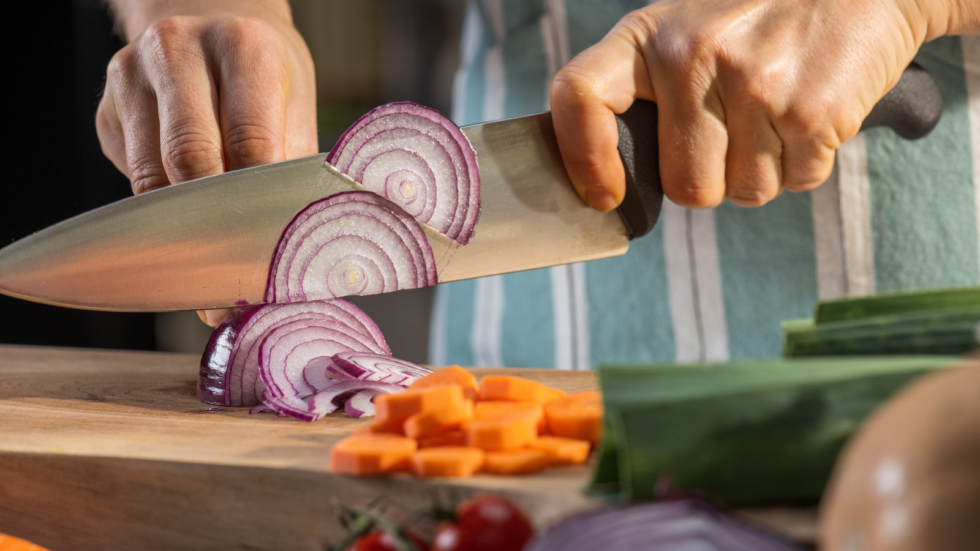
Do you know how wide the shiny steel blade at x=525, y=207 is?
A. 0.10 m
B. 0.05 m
B
